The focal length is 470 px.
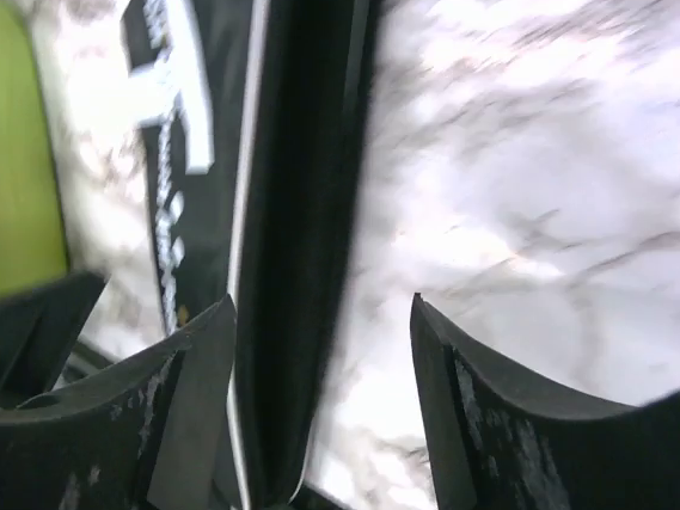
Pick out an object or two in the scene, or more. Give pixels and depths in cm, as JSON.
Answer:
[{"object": "green tray", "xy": [4, 142], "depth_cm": 36.8}, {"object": "bag", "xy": [184, 106], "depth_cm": 22.5}]

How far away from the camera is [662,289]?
6.03 inches

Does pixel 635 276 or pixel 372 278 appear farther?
pixel 372 278

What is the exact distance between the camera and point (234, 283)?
0.206 m

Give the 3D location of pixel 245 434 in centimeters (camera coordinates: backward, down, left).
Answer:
(-24.1, 9.2, 4.9)

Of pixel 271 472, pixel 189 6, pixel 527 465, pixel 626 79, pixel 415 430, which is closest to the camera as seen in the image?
pixel 527 465

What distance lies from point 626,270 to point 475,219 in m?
0.056

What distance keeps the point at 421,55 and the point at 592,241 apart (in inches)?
3.75

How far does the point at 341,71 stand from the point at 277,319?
115mm

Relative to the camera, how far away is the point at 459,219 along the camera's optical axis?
19.2 centimetres

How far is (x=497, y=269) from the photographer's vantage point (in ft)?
0.613

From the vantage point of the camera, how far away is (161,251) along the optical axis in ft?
0.891

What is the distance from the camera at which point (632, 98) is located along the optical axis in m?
0.145

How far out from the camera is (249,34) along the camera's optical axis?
16.8 cm

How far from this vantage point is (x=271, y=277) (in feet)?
0.708

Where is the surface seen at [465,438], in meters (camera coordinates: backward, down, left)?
(-0.087, 0.034, -0.023)

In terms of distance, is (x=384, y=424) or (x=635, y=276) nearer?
(x=635, y=276)

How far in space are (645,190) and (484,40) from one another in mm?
75
